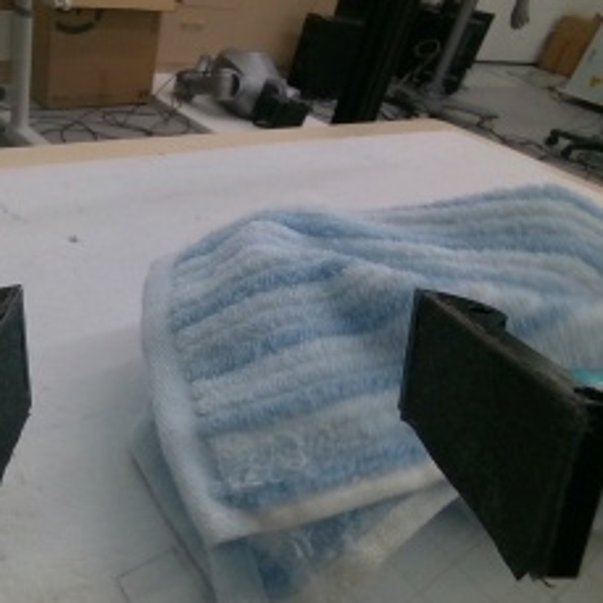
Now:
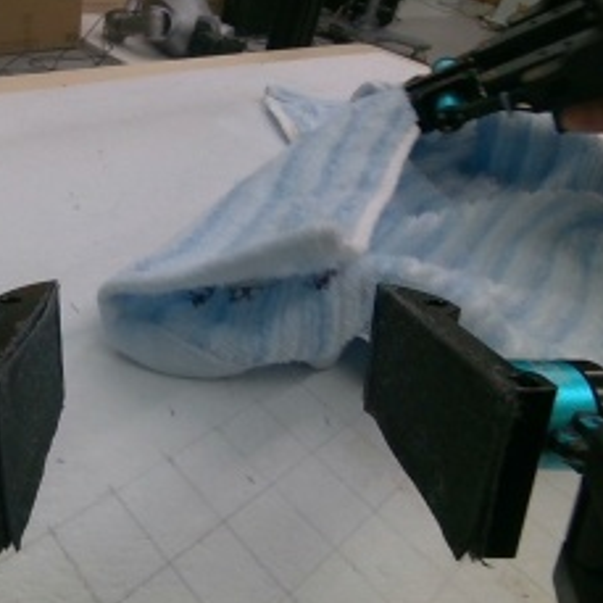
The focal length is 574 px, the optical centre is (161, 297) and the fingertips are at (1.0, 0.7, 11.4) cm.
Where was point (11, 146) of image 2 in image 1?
[119, 208]
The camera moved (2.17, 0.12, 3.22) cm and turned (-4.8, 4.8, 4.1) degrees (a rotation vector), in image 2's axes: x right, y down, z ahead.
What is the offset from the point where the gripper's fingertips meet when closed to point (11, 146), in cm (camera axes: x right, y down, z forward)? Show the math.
Same point in image 1: (119, 208)
Lens distortion: small
With the camera's turn undone = (119, 208) rotated by (4.8, -4.8, -4.1) degrees = (61, 162)
Parallax in x = 61 − 11 = 50 px
Pixels from centre = 61 − 161 = -100 px
Depth = (focal length × move right − pixels from centre × move ahead) / parallax = (574 × 2.17 − (-100) × 3.22) / 50 = (1245.58 − (-322)) / 50 = 1567.58 / 50 = 31.4 cm
Right of the camera = (x − centre x) × depth / focal length = (11 − 161) × 31.4 / 574 = -8.2 cm
Down from the camera = (y − centre y) × depth / focal length = (146 − 297) × 31.4 / 574 = -8.3 cm
Offset = (right, down, depth) − fingertips = (-8.2, -8.3, 31.4) − (1.0, 0.7, 11.4) = (-9.2, -9.0, 20.0) cm
Would the fingertips close on that exact spot? no
